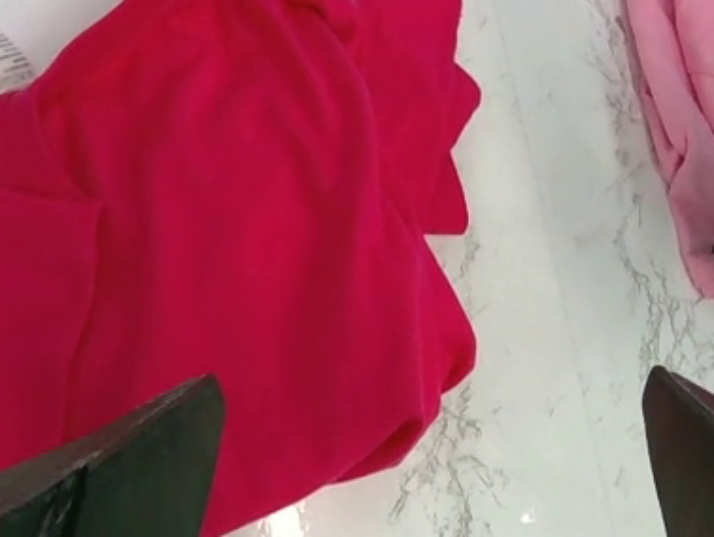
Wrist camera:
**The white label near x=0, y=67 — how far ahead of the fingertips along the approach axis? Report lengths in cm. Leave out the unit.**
20.2

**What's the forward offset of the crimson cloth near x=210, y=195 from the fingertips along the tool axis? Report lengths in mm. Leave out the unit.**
159

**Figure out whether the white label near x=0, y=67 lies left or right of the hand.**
left

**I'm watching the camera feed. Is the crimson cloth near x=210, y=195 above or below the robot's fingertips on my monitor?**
above

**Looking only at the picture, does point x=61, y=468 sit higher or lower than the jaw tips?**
lower

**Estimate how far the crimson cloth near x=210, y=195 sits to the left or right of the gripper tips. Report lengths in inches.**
left 3.8

